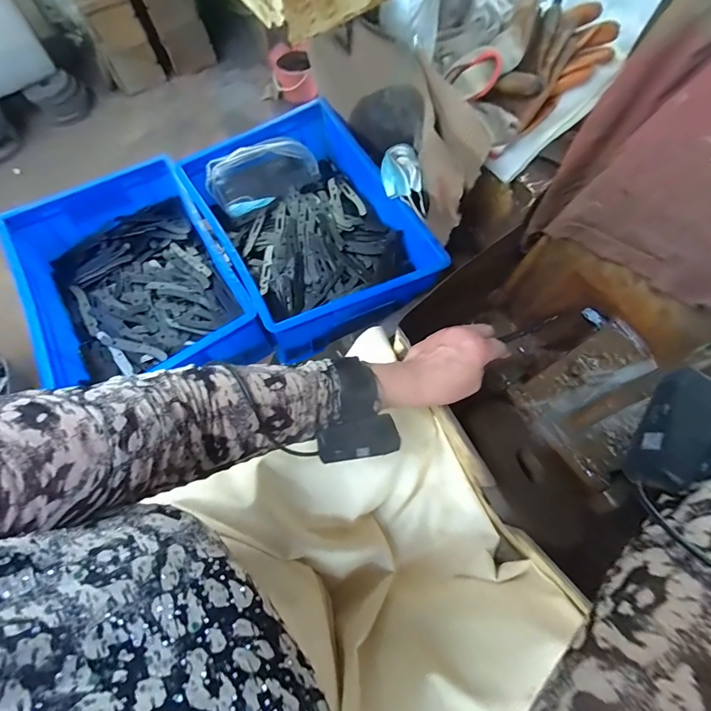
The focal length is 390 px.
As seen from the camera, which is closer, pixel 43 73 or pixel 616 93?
pixel 616 93

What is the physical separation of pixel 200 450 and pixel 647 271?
0.450 meters

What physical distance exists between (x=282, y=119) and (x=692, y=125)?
2.002ft

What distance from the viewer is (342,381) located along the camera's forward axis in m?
0.360

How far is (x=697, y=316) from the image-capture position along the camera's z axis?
387mm

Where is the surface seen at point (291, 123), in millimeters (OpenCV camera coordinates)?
(-120, -430, 718)

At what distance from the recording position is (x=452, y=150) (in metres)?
0.486

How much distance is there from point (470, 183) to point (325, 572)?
1.615ft

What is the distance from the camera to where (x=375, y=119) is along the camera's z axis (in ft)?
2.115

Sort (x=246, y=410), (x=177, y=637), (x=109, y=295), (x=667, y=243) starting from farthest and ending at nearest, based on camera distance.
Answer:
(x=109, y=295), (x=667, y=243), (x=246, y=410), (x=177, y=637)

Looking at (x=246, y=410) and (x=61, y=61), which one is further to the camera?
(x=61, y=61)

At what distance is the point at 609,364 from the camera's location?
0.478 meters

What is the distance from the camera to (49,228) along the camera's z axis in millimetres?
671

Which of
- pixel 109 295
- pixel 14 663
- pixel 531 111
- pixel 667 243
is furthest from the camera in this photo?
pixel 109 295

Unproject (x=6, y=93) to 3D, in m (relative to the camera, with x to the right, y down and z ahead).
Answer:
(-1.495, -1.121, 1.629)

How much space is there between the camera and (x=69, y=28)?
5.417ft

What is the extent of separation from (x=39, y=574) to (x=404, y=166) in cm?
63.0

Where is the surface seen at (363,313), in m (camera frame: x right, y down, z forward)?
(0.012, -0.066, 0.609)

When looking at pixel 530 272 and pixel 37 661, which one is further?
pixel 530 272

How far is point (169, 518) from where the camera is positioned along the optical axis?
241mm

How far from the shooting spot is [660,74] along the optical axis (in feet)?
1.214

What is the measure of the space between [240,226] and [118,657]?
688mm

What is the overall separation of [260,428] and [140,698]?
176 millimetres
